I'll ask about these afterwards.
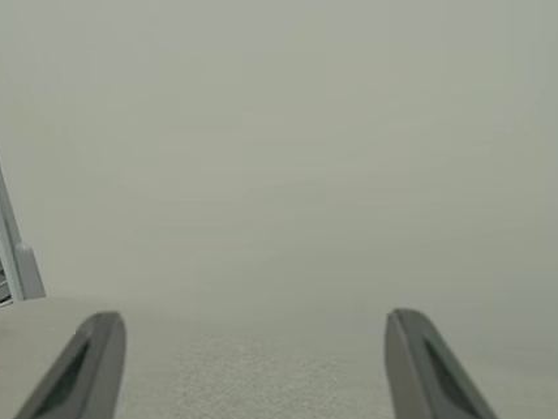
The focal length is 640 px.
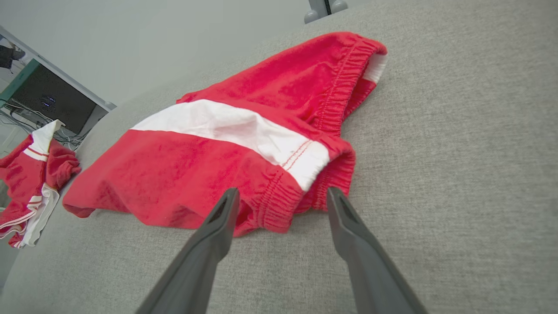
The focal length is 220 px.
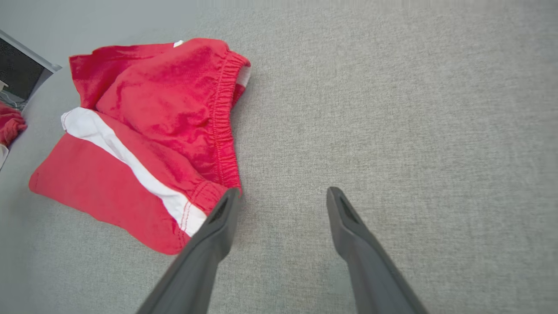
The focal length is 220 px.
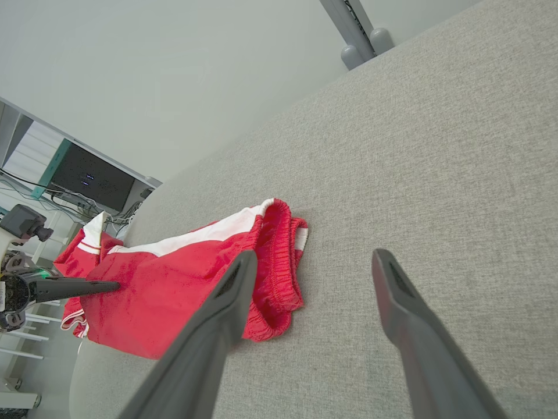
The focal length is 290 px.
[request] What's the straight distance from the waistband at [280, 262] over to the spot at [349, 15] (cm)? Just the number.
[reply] 59.3
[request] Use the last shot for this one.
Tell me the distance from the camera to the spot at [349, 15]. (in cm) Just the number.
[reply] 59.7
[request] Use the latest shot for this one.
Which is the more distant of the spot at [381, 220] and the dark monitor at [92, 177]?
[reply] dark monitor at [92, 177]
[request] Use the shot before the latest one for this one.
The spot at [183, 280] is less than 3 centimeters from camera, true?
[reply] No.
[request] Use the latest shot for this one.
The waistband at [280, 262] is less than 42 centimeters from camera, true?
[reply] Yes.
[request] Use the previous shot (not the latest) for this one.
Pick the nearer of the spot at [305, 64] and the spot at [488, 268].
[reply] spot at [488, 268]
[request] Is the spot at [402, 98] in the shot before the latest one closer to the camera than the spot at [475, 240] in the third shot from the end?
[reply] No.
